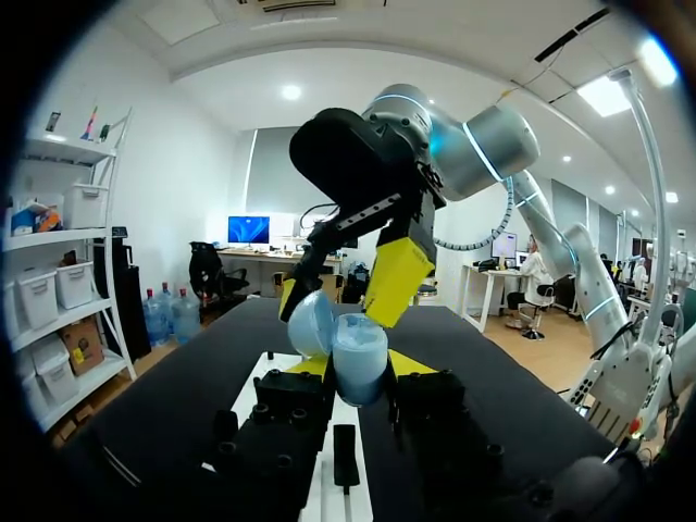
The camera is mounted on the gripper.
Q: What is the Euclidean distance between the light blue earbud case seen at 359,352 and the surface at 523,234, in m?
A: 3.648 meters
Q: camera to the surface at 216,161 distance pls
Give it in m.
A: 2.336 meters
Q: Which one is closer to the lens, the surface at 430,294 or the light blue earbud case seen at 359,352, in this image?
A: The light blue earbud case seen at 359,352
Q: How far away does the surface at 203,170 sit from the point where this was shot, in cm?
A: 212.7 centimeters
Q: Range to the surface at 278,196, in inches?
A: 108.7 inches
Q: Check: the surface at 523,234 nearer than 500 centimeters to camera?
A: Yes
